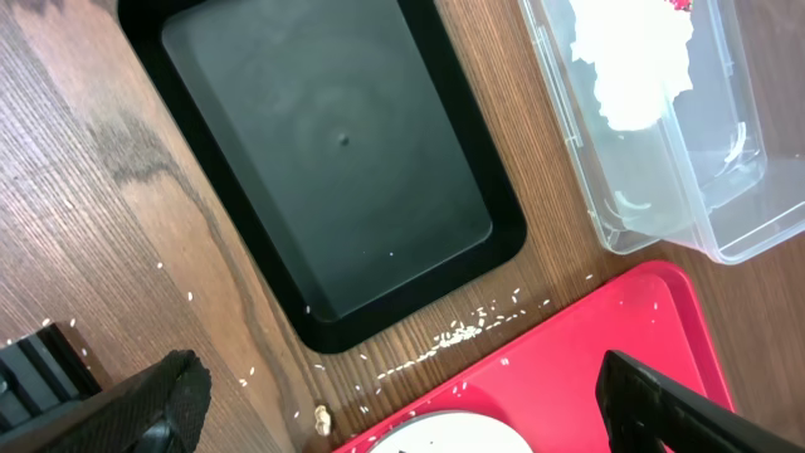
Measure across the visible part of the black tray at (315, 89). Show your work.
Actual size ≈ 20.8 cm
Opposite edges: (213, 186), (454, 52)
Size in pixels = √((454 - 213)² + (186 - 52)²) = 276 px
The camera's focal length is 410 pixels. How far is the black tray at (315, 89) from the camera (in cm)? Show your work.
Distance = focal length · actual size / size in pixels = 410 · 20.8 / 276 = 30.9 cm
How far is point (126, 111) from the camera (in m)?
0.28
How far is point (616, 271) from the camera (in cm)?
38.2
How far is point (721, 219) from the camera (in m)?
0.34
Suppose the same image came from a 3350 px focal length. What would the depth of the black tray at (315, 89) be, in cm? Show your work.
Distance = focal length · actual size / size in pixels = 3350 · 20.8 / 276 = 252.5 cm
